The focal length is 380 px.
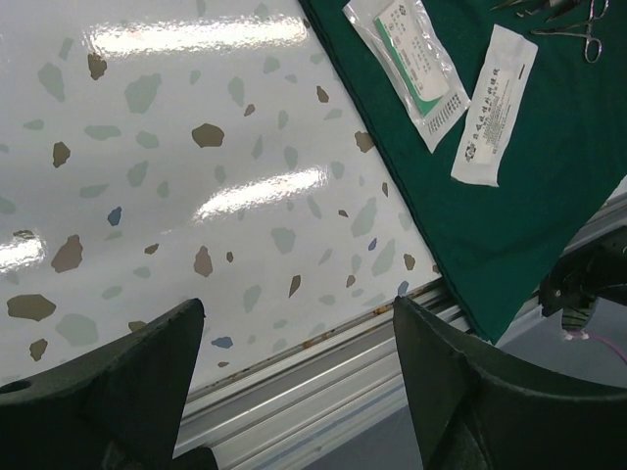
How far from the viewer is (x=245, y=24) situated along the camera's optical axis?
221 mm

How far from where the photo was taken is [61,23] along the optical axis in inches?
7.11

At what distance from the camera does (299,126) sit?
0.840 feet

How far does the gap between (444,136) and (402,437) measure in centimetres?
31.1

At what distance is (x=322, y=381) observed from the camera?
1.077ft

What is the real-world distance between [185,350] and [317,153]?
177mm

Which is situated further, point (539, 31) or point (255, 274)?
point (539, 31)

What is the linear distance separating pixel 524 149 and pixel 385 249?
0.608 feet

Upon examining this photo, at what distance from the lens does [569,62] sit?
37.7 cm

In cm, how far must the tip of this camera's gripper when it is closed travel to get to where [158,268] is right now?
12.6

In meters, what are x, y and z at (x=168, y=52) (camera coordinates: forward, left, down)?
(0.206, 0.083, -0.101)

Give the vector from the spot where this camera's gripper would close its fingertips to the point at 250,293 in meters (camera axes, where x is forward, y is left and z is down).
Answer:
(0.123, 0.041, 0.015)

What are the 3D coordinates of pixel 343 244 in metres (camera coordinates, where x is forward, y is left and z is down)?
(0.301, -0.018, 0.005)

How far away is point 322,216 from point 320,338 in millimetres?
104

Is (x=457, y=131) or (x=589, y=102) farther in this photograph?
(x=589, y=102)

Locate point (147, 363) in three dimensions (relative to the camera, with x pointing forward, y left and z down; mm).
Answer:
(97, 44, 32)

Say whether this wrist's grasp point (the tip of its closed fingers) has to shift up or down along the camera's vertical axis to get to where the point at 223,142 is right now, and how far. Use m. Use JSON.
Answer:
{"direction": "up", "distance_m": 0.083}

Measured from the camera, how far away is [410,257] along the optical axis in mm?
343

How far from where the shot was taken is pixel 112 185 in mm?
210

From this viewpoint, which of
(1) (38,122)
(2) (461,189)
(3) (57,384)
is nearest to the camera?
(3) (57,384)

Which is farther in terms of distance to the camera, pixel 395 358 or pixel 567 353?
pixel 567 353

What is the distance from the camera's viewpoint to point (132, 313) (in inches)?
9.21

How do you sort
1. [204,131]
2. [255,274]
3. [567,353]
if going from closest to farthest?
[204,131]
[255,274]
[567,353]

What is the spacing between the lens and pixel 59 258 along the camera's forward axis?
20.6 centimetres

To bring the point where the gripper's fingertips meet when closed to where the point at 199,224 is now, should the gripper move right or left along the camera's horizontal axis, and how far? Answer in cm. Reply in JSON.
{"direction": "left", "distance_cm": 6.8}

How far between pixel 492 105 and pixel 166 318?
1.058 feet

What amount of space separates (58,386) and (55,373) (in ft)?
0.038
